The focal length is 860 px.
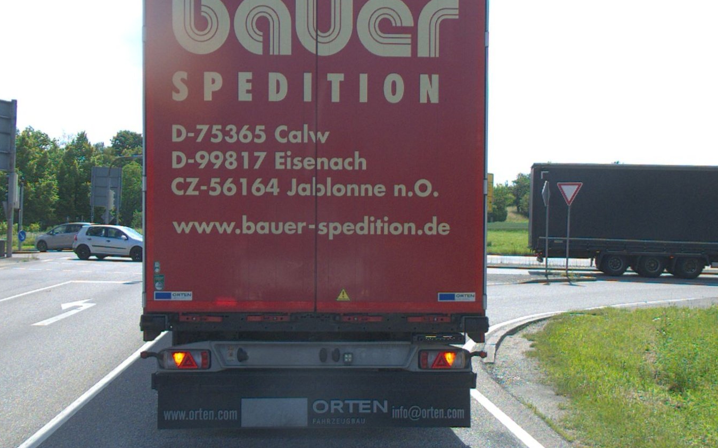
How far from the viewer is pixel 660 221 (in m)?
32.3

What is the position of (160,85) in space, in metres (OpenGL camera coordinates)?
(-1.44, 0.96, -6.19)

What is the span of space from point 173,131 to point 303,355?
1874 mm

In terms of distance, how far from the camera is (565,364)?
10.6 m

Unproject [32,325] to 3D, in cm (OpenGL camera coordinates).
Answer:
(-509, -152, -1316)

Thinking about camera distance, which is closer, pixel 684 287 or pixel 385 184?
pixel 385 184

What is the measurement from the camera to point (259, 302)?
625 cm

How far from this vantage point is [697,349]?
12.5m

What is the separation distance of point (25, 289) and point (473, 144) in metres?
16.7

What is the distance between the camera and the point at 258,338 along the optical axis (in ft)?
27.6

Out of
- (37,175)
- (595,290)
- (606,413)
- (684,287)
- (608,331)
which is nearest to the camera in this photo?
(606,413)

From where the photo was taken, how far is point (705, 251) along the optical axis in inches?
1263

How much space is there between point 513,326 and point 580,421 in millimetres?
6755

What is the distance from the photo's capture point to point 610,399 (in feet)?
27.0

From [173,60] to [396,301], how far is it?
235cm

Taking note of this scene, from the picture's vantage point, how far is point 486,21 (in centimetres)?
640

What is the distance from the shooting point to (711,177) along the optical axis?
105 feet

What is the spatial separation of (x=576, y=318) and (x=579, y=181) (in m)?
13.8

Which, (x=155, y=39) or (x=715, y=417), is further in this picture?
(x=715, y=417)

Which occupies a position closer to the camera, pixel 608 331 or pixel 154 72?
pixel 154 72

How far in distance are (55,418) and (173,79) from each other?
9.34ft

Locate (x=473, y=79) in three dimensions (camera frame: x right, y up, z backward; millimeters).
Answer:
(839, 1011, -6357)

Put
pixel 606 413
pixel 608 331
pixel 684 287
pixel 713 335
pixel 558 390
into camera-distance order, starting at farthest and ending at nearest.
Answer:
pixel 684 287 > pixel 608 331 > pixel 713 335 > pixel 558 390 > pixel 606 413
